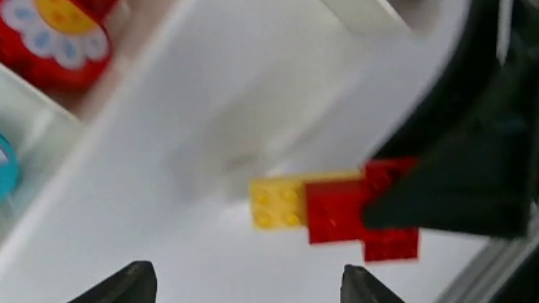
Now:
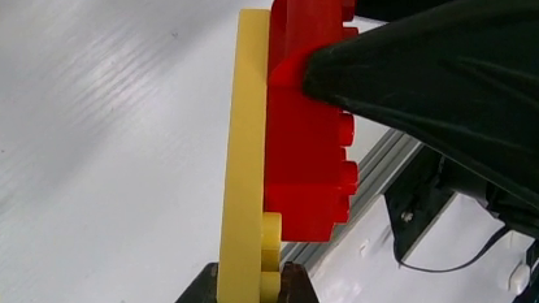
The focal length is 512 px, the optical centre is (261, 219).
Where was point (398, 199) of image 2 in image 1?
out of view
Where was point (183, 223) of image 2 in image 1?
out of view
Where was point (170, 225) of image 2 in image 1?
out of view
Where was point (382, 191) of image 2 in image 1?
out of view
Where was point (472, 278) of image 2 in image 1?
out of view
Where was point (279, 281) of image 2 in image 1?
on the gripper
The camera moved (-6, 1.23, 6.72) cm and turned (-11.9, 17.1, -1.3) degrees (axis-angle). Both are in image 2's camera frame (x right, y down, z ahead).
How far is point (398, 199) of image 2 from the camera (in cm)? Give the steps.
Match in image 1: out of view, so can't triangulate
Estimated depth: about 49.3 cm
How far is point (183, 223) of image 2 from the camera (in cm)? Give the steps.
Match in image 1: out of view, so can't triangulate
Estimated depth: about 32.6 cm
